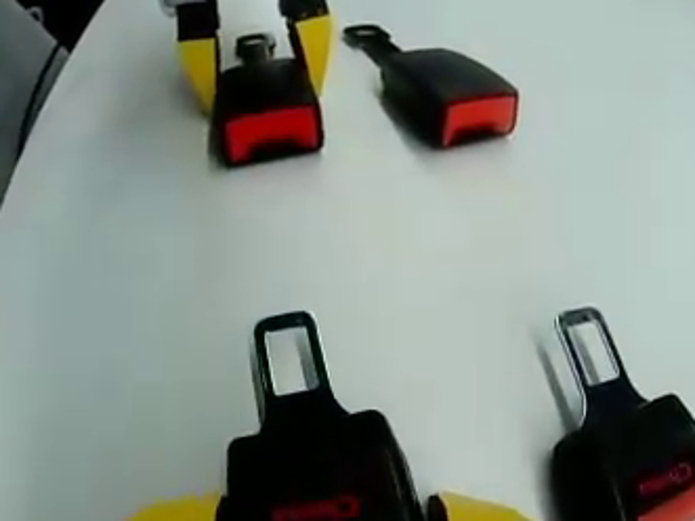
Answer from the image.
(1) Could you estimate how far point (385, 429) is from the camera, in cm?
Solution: 11.9 centimeters.
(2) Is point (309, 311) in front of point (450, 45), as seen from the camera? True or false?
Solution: True.
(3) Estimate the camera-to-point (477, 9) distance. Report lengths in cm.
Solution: 36.4 centimeters.
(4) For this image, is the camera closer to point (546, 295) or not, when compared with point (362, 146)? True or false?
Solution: True.
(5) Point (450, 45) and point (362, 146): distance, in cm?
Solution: 15.2 centimeters.
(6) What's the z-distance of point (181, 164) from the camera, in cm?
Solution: 21.7 centimeters.
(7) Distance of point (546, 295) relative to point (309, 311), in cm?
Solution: 9.3 centimeters.
